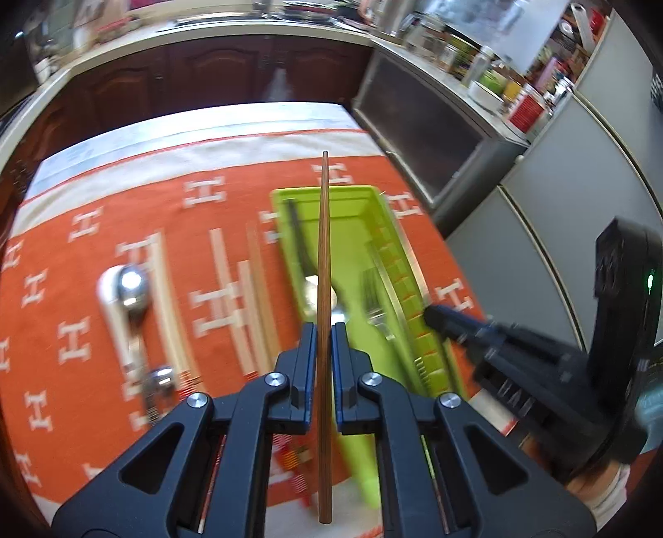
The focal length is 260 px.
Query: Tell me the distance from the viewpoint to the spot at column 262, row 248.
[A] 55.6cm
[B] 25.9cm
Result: B
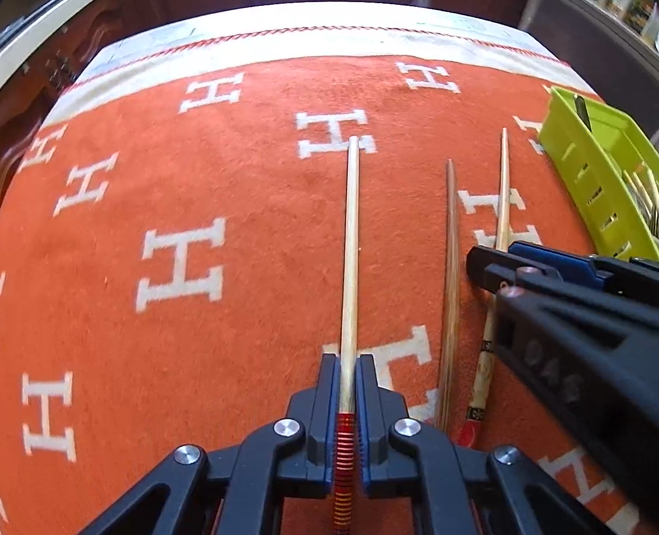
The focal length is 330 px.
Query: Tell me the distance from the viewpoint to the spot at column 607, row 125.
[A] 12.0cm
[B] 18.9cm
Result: B
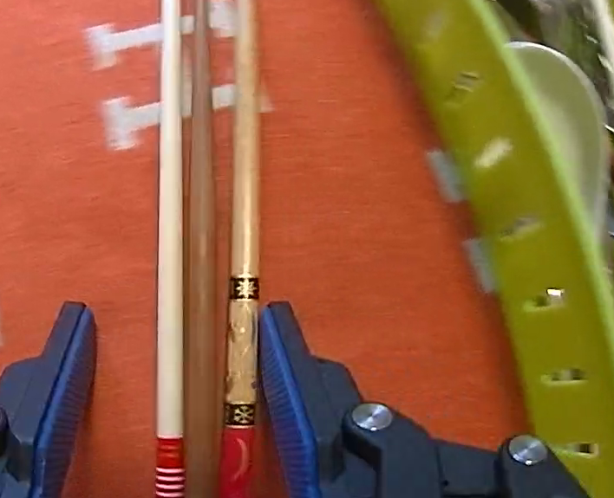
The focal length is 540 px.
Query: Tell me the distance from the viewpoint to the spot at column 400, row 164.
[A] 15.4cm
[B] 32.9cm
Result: A
